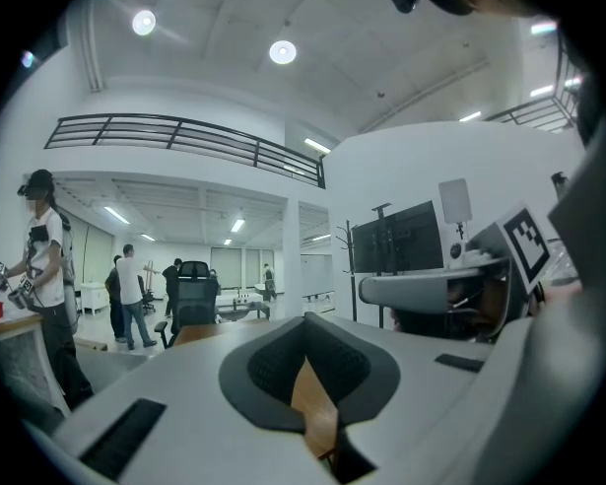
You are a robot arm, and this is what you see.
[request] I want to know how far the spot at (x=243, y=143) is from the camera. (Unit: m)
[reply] 2.428 m
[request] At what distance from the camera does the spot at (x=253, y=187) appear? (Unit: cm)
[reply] 227.0 cm
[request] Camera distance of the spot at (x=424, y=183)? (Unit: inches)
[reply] 62.9 in
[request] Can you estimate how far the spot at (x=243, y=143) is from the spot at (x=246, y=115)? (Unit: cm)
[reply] 110.3 cm
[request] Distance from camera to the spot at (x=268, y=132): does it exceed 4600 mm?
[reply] nope
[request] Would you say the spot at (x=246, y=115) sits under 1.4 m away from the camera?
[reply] nope
